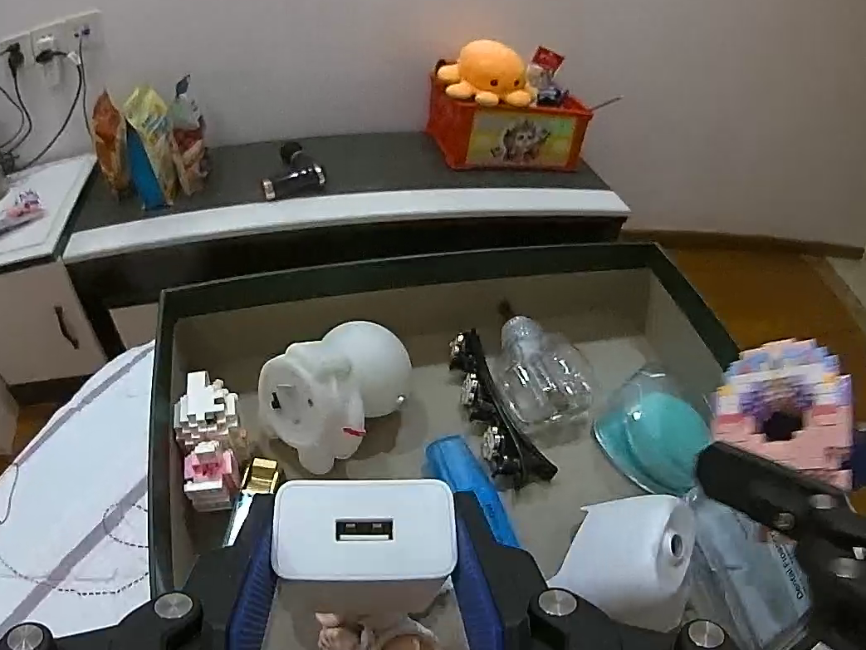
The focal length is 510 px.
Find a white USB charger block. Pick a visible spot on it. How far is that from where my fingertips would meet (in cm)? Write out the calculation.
Where the fingertips would meet: at (358, 509), depth ≈ 13.1 cm
White USB charger block: at (362, 530), depth ≈ 10.1 cm
Ahead = object depth − fingertip depth = 10.1 − 13.1 = -3.0 cm
Right of the fingertips ≈ 0.1 cm
Down from the fingertips ≈ -0.3 cm
Straight-line distance = √(ahead² + right² + down²) = √((-3.0)² + 0.1² + (-0.3)²) = 3.0 cm
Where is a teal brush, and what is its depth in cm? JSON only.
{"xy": [654, 435], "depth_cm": 21.0}
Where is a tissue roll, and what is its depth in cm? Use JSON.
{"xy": [628, 551], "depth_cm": 15.3}
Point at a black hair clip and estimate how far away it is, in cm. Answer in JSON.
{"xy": [487, 411], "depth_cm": 23.5}
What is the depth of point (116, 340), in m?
1.023
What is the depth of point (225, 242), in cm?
89.0
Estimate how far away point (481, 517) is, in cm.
10.4
